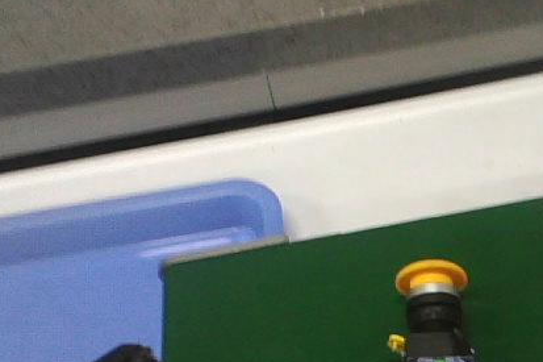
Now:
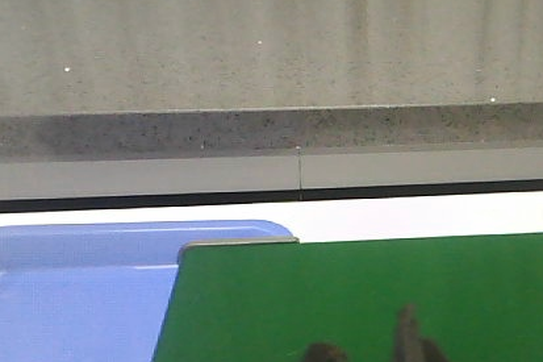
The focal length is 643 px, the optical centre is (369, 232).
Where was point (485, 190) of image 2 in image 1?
[485, 80]
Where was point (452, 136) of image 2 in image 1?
[444, 31]
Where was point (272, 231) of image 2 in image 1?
[256, 197]
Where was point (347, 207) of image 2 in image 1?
[331, 125]
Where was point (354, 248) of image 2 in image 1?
[351, 238]
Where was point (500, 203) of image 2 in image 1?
[503, 96]
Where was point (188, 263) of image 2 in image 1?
[172, 287]
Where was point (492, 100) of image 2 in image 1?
out of view
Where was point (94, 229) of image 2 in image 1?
[56, 217]
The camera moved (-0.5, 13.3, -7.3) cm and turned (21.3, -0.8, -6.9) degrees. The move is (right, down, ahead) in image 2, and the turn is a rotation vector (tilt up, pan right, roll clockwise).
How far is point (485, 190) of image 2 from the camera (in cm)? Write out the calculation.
In image 1: (485, 80)
Lens distortion: small
Without the rotation = (485, 80) rotated by (-21.3, 0.8, 6.9) degrees = (496, 337)
Parallax in y = 337 - 190 = 147 px
Pixels from centre = 337 - 232 = 105 px
Depth = (focal length * move down - pixels from centre * move ahead) / parallax = (643 * 13.3 - 105 * (-7.3)) / 147 = (8551.9 - (-766.5)) / 147 = 9318.4 / 147 = 63.4 cm
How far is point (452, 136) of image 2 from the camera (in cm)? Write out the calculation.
In image 1: (444, 31)
Lens distortion: small
Without the rotation = (444, 31) rotated by (-21.3, 0.8, 6.9) degrees = (458, 286)
Parallax in y = 286 - 136 = 150 px
Pixels from centre = 286 - 232 = 54 px
Depth = (focal length * move down - pixels from centre * move ahead) / parallax = (643 * 13.3 - 54 * (-7.3)) / 150 = (8551.9 - (-394.2)) / 150 = 8946.1 / 150 = 59.6 cm
